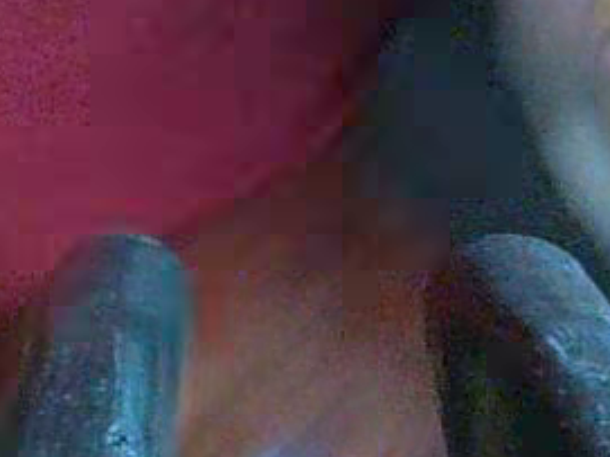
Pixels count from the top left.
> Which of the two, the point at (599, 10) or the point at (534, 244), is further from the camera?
The point at (599, 10).
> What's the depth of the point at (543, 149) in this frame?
475 mm.
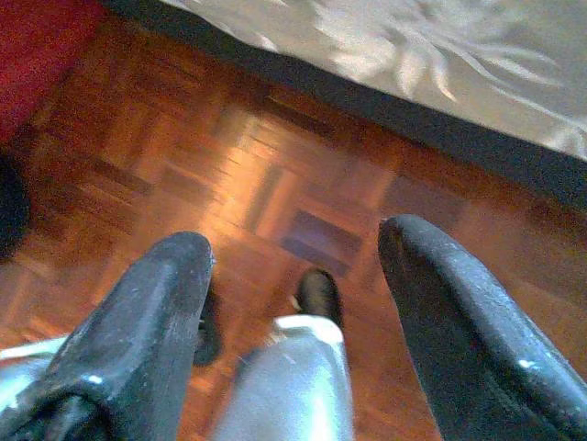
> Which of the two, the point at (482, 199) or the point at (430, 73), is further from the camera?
The point at (482, 199).
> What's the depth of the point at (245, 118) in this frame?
659 mm.
